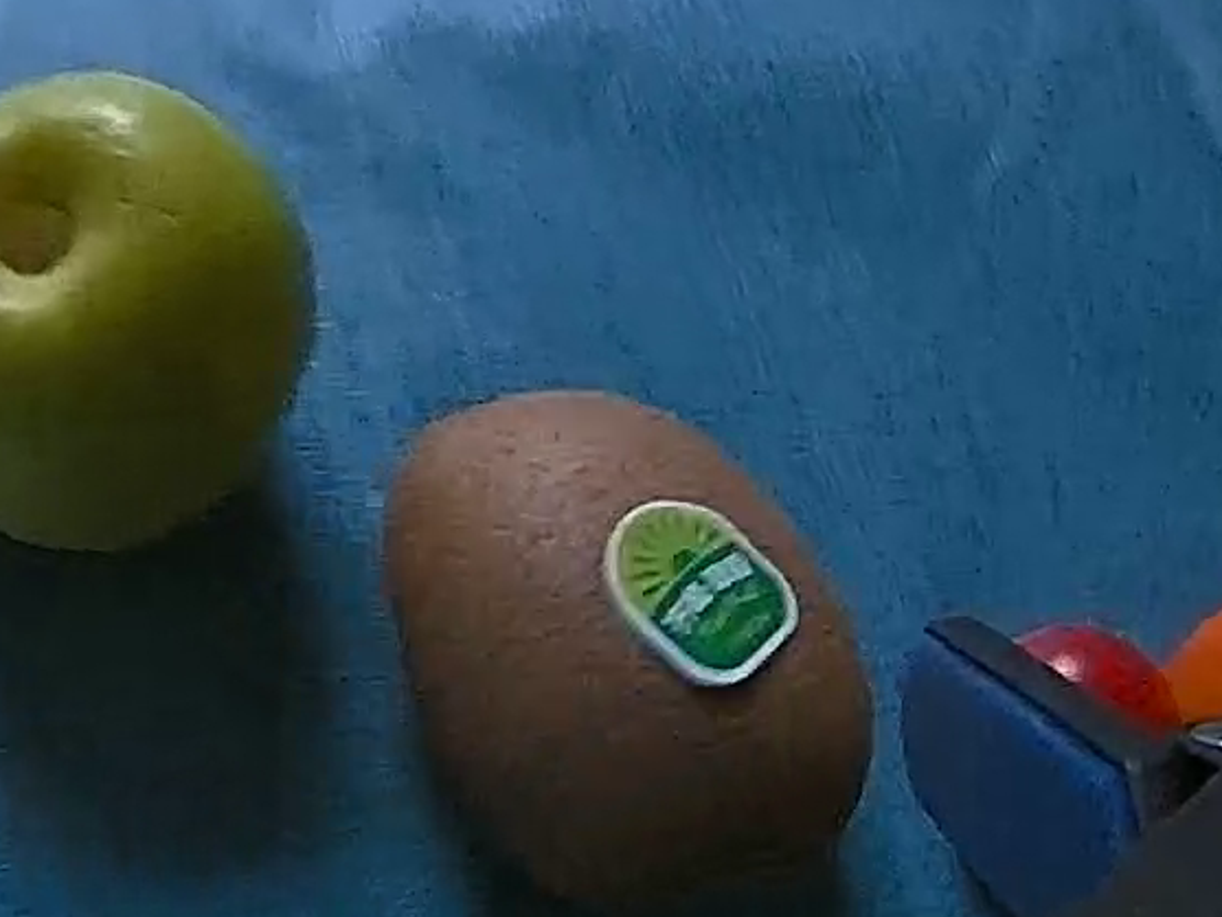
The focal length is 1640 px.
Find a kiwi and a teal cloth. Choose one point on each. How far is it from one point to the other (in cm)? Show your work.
Kiwi: pixel (580, 689), depth ≈ 14.6 cm
Teal cloth: pixel (909, 119), depth ≈ 26.0 cm
Offset in the image plane ≈ 9.0 cm
Depth offset = 26.0 - 14.6 = 11.4 cm
Total distance = √(offset in the image plane² + depth offset²) = √(9.0² + 11.4²) = 14.5 cm
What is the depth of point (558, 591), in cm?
15.1
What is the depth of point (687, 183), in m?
0.25
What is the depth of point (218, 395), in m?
0.18
